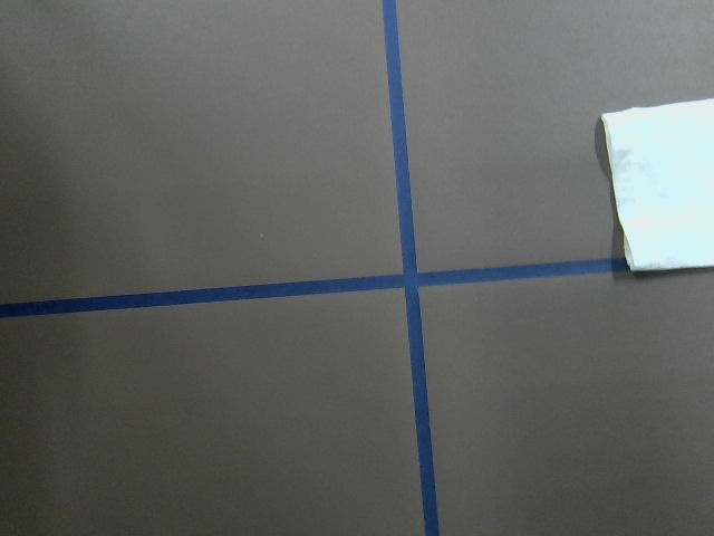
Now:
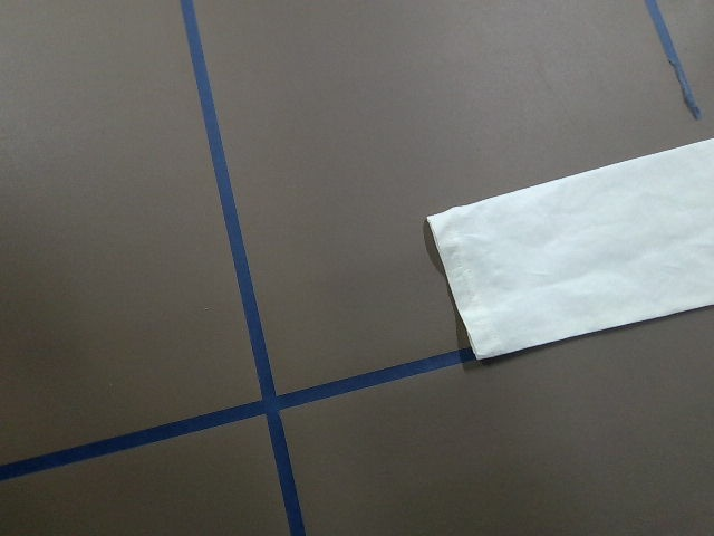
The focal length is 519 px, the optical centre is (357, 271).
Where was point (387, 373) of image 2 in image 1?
[532, 269]
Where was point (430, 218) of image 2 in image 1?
[605, 116]
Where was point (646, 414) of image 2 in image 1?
out of view
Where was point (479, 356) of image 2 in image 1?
[634, 267]
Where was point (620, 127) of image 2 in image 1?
out of view
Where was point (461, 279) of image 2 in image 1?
[628, 186]
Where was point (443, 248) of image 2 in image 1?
[615, 150]
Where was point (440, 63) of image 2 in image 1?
out of view
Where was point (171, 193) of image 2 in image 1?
[338, 55]
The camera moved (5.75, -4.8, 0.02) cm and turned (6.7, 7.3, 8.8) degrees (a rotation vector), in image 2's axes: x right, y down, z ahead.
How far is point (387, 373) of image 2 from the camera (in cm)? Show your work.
Match in image 1: (532, 269)
Lens distortion: small
Without the rotation = (532, 269) rotated by (-6.7, -7.3, -8.8) degrees = (464, 308)
Disparity in x = 464 - 387 = 77 px
Pixels from centre = 464 - 357 = 107 px
Depth = (focal length * move right - pixels from centre * move ahead) / disparity = (519 * 5.75 - 107 * 0.02) / 77 = (2984.25 - 2.14) / 77 = 2982.11 / 77 = 38.7 cm
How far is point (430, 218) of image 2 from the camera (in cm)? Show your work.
Match in image 1: (605, 116)
Lens distortion: small
Without the rotation = (605, 116) rotated by (-6.7, -7.3, -8.8) degrees = (503, 157)
Disparity in x = 503 - 430 = 73 px
Pixels from centre = 503 - 357 = 146 px
Depth = (focal length * move right - pixels from centre * move ahead) / disparity = (519 * 5.75 - 146 * 0.02) / 73 = (2984.25 - 2.92) / 73 = 2981.33 / 73 = 40.8 cm
